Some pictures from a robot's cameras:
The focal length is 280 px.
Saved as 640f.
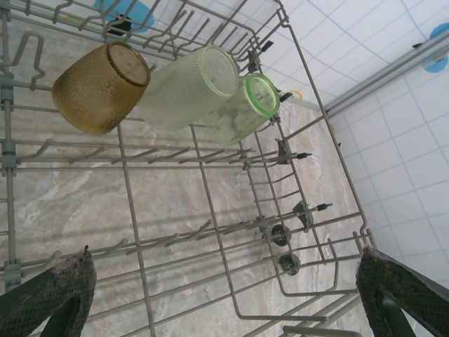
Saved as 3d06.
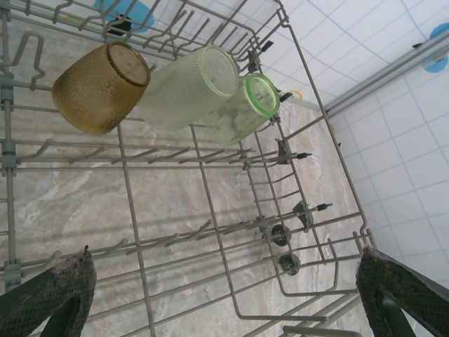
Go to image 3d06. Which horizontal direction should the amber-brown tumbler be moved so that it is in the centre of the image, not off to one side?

right

